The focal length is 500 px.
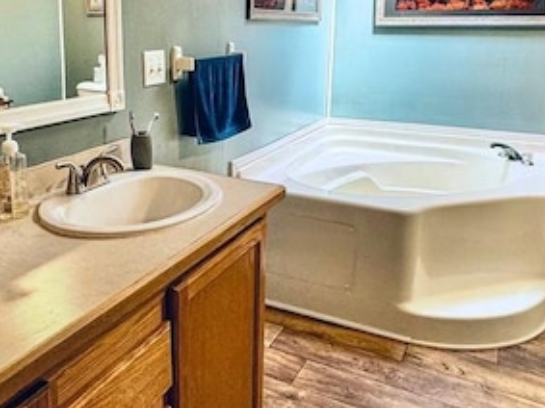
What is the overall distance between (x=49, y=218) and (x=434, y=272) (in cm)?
179

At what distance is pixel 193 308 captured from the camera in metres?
1.19

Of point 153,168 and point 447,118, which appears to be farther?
point 447,118

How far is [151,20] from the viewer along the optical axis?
1670 mm

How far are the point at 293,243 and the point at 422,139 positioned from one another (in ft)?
4.69

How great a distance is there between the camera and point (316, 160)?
125 inches

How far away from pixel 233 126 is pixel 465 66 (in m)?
1.82

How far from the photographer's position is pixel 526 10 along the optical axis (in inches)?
117

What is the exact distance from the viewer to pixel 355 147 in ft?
11.3

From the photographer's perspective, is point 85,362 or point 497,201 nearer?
point 85,362

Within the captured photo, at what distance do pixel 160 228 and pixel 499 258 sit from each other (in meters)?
1.88

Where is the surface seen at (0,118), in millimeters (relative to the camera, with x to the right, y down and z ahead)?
(-710, -226, 1235)

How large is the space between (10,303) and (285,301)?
1822 millimetres

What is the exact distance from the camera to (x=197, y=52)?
6.43 feet

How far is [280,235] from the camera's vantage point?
8.19 feet

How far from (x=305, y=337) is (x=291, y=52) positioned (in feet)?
5.09

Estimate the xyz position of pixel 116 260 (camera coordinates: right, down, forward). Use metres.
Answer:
(-0.32, 0.11, 1.03)

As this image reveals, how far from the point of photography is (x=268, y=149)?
275cm

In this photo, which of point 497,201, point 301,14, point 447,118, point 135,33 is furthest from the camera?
point 447,118

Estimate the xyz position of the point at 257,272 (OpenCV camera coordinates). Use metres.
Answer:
(-0.05, 0.18, 1.51)

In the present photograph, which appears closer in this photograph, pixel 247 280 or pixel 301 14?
pixel 247 280

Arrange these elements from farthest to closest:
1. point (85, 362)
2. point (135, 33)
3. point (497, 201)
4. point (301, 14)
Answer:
point (301, 14), point (497, 201), point (135, 33), point (85, 362)

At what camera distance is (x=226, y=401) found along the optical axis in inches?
57.9
